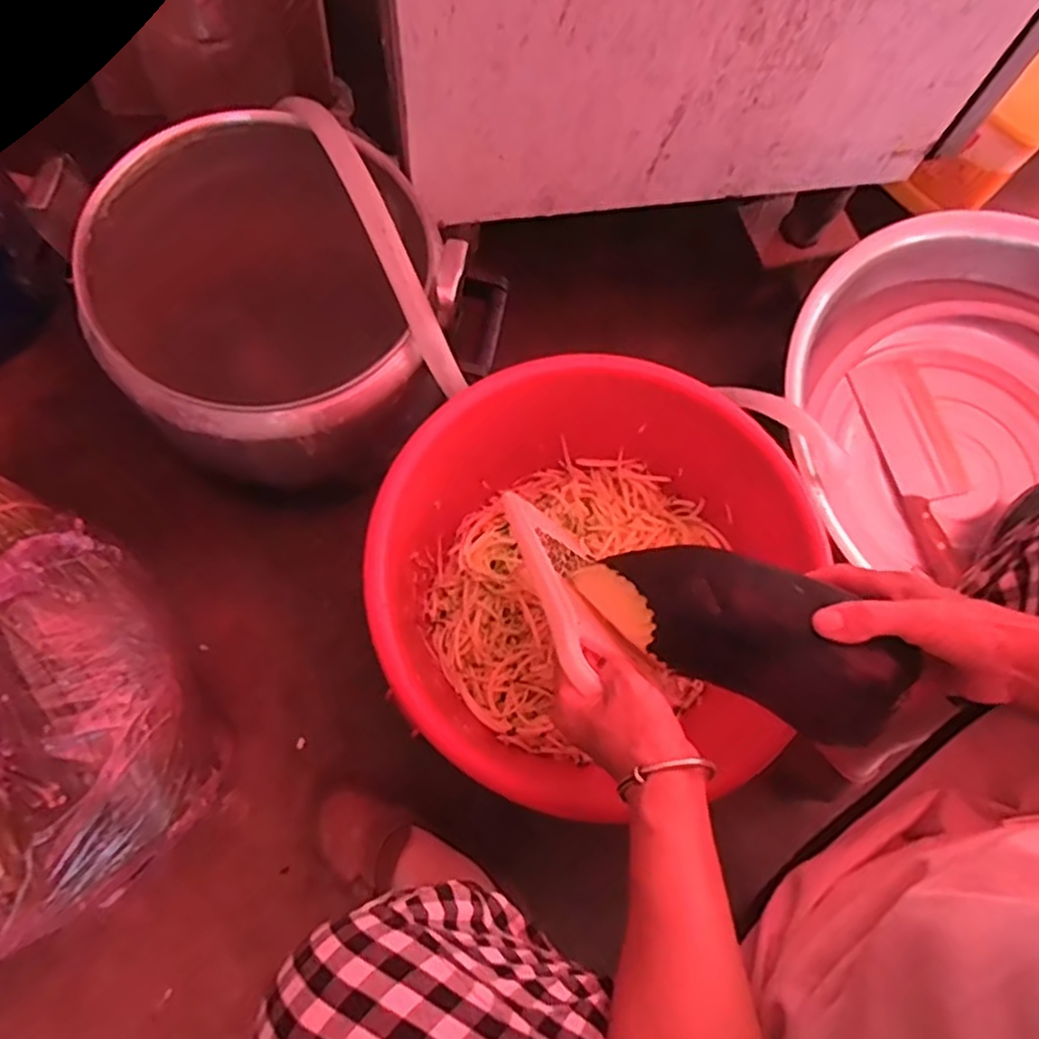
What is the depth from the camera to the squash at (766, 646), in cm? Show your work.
Edge pixels: (572, 573), (884, 725)
Actual size across the line of sight ≈ 23.4 cm
Size in the image = √((884 − 572)² + (725 − 573)²) = 347 px
Focal length ≈ 730 px
Distance = focal length × actual size ÷ size in the image = 730 × 23.4 ÷ 347 = 49.2 cm
